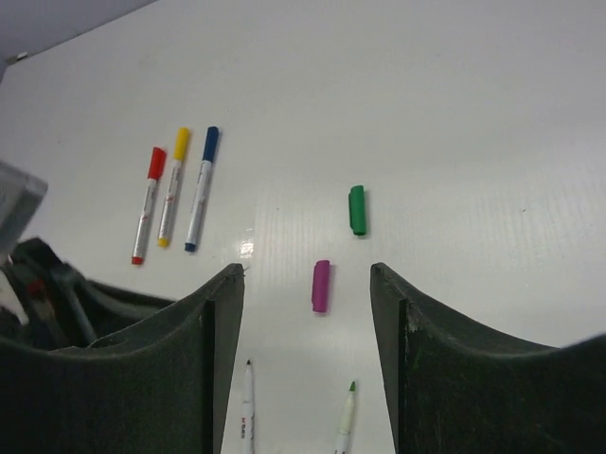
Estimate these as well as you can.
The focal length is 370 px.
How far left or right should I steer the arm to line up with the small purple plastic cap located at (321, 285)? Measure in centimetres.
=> Maybe 1.1 cm right.
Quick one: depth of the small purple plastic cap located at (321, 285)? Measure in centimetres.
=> Close to 30.1 cm.
